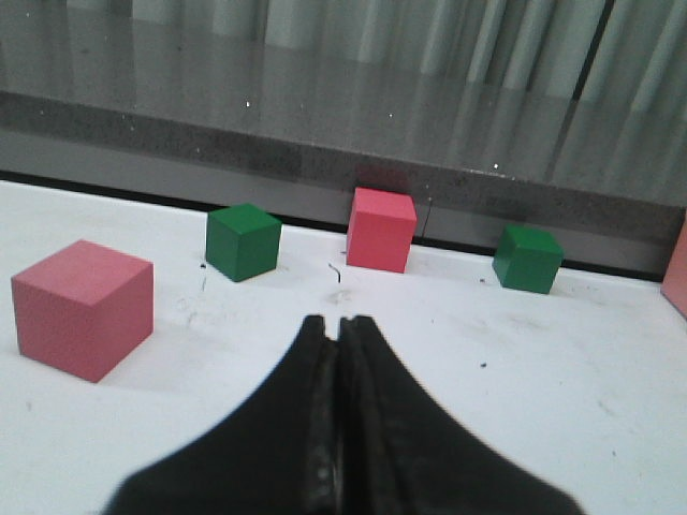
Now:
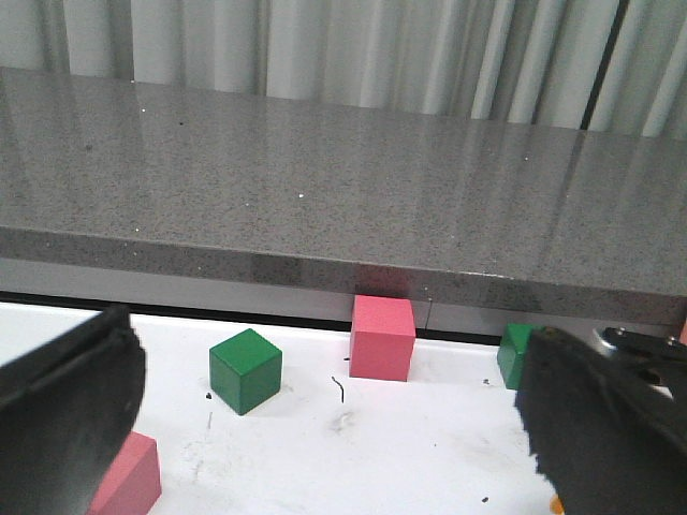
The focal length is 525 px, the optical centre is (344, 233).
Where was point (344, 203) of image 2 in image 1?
[345, 116]
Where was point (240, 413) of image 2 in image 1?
[235, 280]
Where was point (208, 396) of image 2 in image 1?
[203, 266]
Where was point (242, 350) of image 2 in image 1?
[241, 216]
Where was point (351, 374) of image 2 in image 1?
[348, 263]
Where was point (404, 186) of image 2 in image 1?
[404, 112]
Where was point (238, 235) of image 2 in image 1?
[239, 122]
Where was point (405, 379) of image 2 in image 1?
[402, 271]
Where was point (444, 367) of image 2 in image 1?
[441, 266]
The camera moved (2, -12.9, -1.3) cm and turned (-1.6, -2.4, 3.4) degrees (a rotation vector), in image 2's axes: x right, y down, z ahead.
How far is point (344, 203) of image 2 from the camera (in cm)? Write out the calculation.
Match in image 1: (345, 116)
Lens distortion: small
Corrected for the turn = (345, 116) rotated by (1.6, 2.4, -3.4) degrees = (360, 100)
Parallax in y = 100 - 203 = -103 px
Pixels from centre = 100 - 233 = -133 px
Depth = (focal length * move down - pixels from centre * move ahead) / parallax = (525 * (-12.9) - (-133) * (-1.3)) / (-103) = (-6772.5 - 172.9) / (-103) = -6945.4 / (-103) = 67.4 cm
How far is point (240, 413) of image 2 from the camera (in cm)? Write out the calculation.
Match in image 1: (235, 280)
Lens distortion: small
Corrected for the turn = (235, 280) rotated by (1.6, 2.4, -3.4) degrees = (260, 271)
Parallax in y = 271 - 413 = -142 px
Pixels from centre = 271 - 233 = 38 px
Depth = (focal length * move down - pixels from centre * move ahead) / parallax = (525 * (-12.9) - 38 * (-1.3)) / (-142) = (-6772.5 - (-49.4)) / (-142) = -6723.1 / (-142) = 47.3 cm
